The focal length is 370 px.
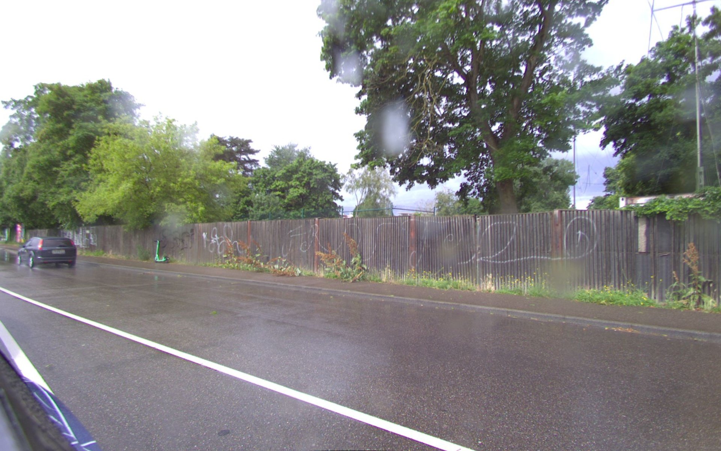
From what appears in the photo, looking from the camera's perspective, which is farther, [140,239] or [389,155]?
[140,239]

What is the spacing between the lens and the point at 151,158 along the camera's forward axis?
63.7 feet

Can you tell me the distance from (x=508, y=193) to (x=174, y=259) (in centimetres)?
1759

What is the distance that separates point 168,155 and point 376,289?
48.0 feet

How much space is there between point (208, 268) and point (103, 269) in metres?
5.83

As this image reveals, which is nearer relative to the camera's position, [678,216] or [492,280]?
[678,216]

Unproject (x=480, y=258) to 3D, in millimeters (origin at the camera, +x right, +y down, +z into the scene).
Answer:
(3412, 907, 10209)

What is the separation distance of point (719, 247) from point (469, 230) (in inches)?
197

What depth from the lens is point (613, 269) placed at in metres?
8.49

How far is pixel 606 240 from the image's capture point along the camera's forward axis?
28.2ft

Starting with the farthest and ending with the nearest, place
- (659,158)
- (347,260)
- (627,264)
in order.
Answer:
(659,158), (347,260), (627,264)

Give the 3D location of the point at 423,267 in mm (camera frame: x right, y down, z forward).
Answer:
(2060, 1243, 11230)

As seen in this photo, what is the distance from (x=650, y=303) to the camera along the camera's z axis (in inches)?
306

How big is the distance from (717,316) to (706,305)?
1.74ft

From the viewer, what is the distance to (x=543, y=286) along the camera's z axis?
918 centimetres

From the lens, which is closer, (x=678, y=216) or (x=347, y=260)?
(x=678, y=216)

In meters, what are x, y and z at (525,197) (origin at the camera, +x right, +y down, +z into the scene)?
(9.94, -1.49, 21.89)

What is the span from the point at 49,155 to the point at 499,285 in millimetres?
29575

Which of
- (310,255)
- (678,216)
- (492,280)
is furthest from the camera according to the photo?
(310,255)

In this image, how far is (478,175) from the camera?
67.8 feet

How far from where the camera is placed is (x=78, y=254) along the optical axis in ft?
57.8

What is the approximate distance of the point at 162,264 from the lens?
19313 mm

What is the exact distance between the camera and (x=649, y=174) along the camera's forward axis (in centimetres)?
2372
